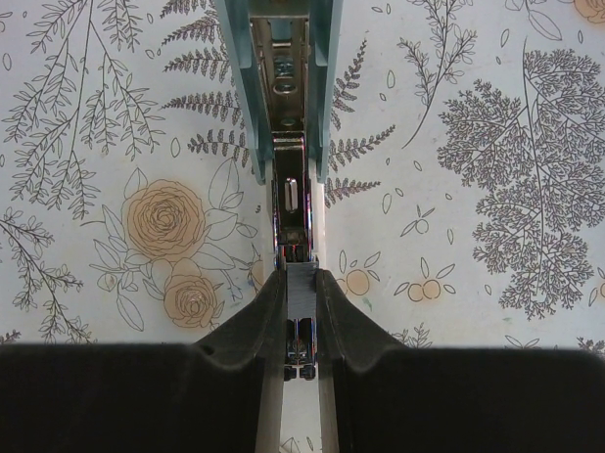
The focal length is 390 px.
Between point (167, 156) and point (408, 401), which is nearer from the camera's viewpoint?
point (408, 401)

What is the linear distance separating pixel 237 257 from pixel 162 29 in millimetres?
115

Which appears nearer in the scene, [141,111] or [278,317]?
[278,317]

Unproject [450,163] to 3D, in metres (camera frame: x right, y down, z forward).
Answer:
(0.072, -0.031, 0.186)

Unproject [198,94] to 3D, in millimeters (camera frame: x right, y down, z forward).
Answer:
(-50, -63, 185)

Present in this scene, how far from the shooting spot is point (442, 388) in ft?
0.102

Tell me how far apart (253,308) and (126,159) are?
0.404 feet

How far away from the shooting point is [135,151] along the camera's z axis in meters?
0.185

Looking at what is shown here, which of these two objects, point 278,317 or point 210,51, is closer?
point 278,317

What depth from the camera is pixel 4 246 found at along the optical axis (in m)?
0.186

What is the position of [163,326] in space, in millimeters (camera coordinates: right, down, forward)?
(-68, 49, 188)

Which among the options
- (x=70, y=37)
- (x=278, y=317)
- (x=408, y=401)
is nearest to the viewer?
(x=408, y=401)

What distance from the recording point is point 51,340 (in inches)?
7.40

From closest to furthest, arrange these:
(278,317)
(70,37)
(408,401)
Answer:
1. (408,401)
2. (278,317)
3. (70,37)

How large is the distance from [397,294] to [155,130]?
0.467ft

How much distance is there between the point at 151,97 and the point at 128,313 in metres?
0.106

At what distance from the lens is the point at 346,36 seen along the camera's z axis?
0.184m

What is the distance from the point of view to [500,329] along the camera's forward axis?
18.9 cm

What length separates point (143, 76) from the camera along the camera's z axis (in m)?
0.184

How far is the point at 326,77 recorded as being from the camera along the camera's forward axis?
10.5 cm

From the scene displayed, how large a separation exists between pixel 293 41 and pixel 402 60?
108 millimetres

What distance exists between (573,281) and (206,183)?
188 mm

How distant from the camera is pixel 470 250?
0.617ft
